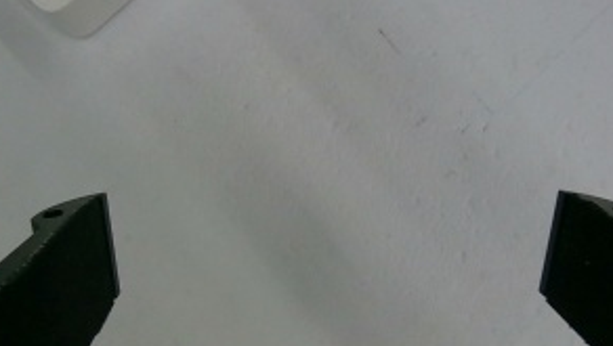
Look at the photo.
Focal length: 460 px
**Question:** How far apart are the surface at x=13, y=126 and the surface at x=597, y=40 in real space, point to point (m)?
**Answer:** 0.270

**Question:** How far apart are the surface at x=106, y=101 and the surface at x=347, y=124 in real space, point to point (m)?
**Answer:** 0.109

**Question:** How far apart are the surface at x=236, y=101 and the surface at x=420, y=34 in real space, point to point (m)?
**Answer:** 0.090

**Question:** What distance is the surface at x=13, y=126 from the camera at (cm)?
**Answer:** 19.5

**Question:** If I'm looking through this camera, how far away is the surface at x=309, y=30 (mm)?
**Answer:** 209

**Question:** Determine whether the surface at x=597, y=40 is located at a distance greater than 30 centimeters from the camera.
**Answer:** no

